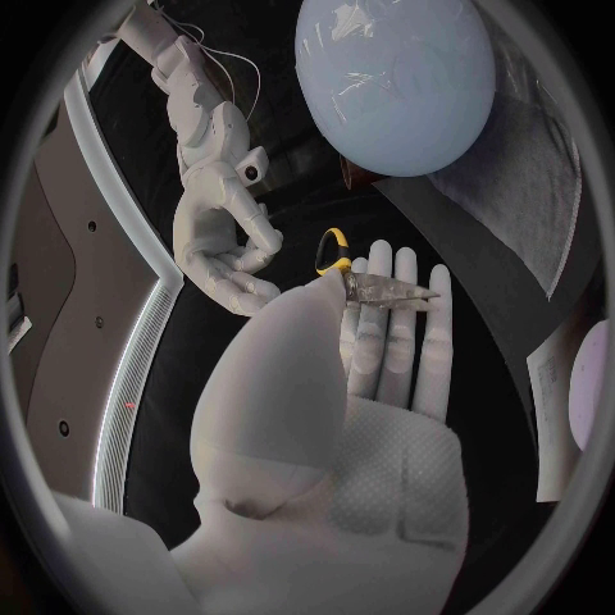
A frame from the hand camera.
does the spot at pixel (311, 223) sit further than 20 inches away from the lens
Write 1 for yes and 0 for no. 1
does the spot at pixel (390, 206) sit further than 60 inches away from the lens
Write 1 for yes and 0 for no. 0
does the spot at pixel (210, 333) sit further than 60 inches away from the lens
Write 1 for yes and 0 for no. 0
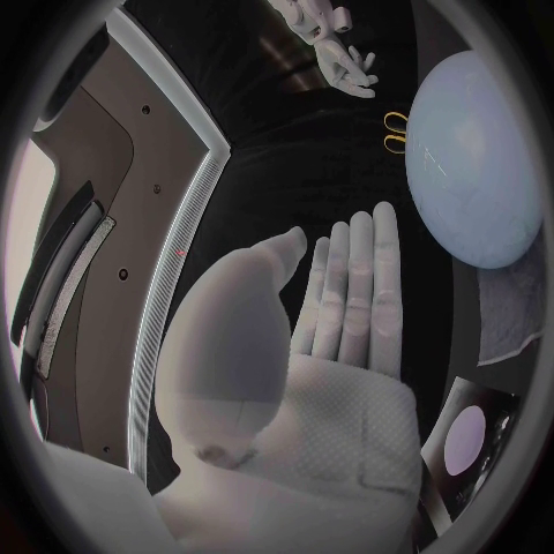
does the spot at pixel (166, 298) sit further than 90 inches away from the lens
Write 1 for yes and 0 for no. 0
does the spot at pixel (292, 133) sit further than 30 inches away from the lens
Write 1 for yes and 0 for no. 1
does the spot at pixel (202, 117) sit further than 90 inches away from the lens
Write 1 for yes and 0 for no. 0
